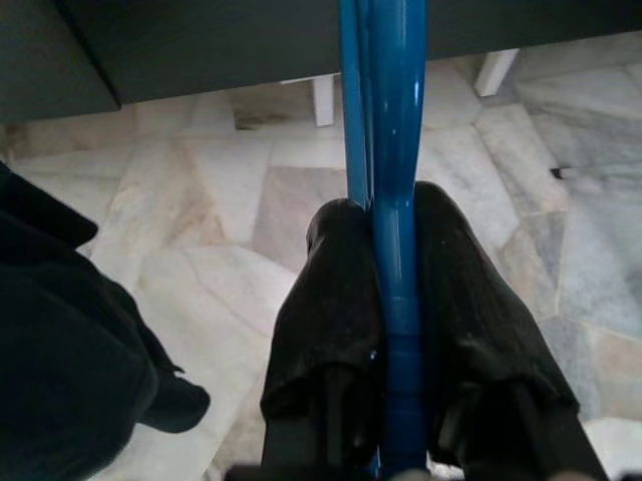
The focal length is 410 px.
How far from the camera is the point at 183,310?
743 mm

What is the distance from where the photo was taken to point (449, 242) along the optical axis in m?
0.07

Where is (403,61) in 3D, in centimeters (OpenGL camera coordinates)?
(1.2, 2.6, -6.2)

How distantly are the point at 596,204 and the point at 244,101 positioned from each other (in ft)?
2.62

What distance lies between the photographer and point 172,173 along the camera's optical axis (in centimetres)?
87.9

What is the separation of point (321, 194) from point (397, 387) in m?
0.79

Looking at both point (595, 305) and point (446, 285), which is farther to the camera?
point (595, 305)

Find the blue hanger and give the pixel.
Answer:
(386, 150)

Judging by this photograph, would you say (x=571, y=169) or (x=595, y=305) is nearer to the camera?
(x=595, y=305)

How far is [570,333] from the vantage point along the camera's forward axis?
0.72 metres

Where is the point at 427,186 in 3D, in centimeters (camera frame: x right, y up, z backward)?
(2.0, 0.9, -8.2)

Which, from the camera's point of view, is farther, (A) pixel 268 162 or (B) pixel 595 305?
(A) pixel 268 162

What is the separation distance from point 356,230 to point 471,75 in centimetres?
106.8

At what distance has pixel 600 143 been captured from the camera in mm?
908

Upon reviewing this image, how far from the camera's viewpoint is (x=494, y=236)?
0.81 meters

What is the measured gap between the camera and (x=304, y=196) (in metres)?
0.85

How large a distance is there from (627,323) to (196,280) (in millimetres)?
788

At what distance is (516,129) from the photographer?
92.6 centimetres
